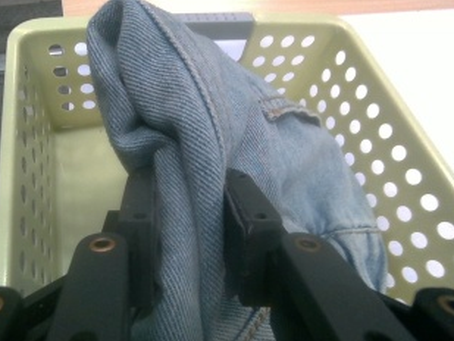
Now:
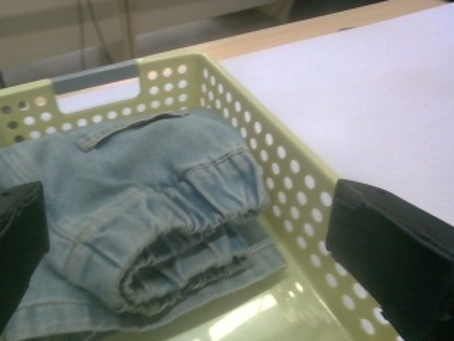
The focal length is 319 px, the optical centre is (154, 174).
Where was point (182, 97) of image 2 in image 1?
[288, 76]
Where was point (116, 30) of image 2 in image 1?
out of view
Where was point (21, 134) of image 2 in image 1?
[68, 85]
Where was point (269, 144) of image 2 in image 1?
[424, 208]
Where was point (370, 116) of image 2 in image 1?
out of view
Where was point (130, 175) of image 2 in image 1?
hidden
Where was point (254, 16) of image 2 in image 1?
out of view
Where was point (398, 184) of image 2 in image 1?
out of view
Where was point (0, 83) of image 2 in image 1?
out of view
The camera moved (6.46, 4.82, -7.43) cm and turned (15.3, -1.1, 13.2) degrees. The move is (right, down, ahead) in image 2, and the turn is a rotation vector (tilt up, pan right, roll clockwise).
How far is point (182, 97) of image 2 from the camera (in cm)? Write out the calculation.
In image 1: (288, 76)
Lens distortion: small
With the camera's turn undone = (288, 76) rotated by (-15.3, 1.1, -13.2) degrees = (272, 136)
Disparity in x = 272 - 182 = 90 px
Pixels from centre = 272 - 154 = 118 px
Depth = (focal length × move right - pixels from centre × move ahead) / disparity = (319 × 6.46 - 118 × (-7.43)) / 90 = (2060.74 - (-876.74)) / 90 = 2937.48 / 90 = 32.6 cm
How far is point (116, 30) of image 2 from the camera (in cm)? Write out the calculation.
In image 1: out of view, so can't triangulate
Estimated depth ≈ 141.6 cm
